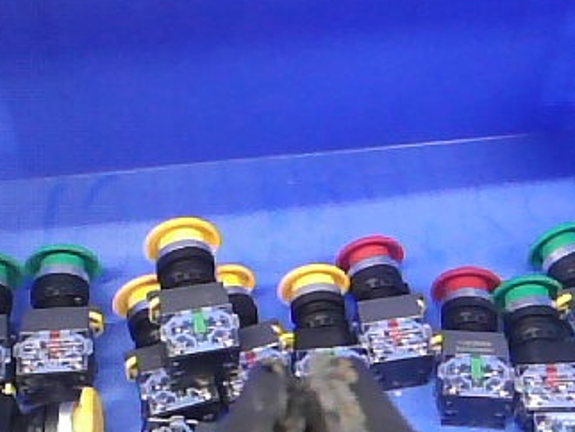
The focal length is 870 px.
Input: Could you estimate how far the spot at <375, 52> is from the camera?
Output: It's 0.509 metres away.
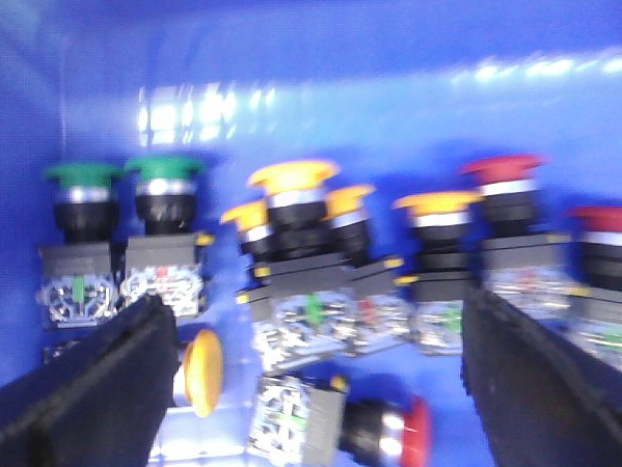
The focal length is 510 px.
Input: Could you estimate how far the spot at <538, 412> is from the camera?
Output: It's 0.082 metres away.
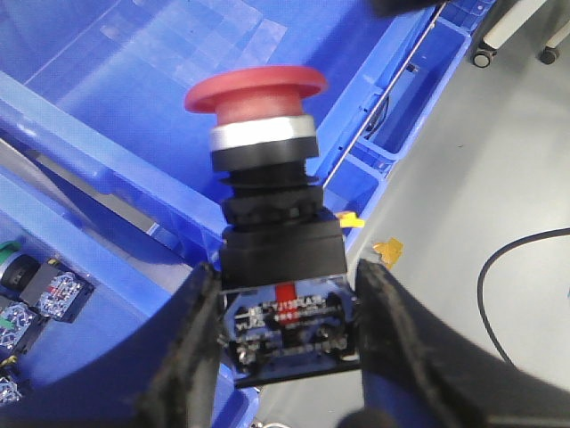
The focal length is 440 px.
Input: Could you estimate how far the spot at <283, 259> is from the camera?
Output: It's 0.105 metres away.
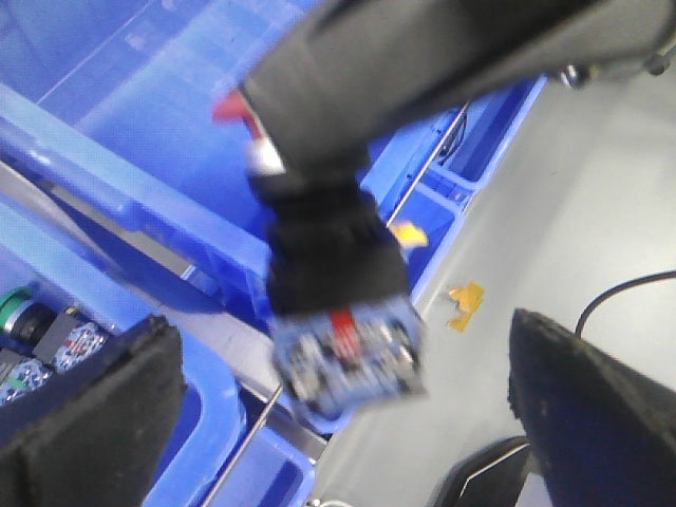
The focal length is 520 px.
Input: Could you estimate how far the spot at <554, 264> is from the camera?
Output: It's 1.237 metres away.
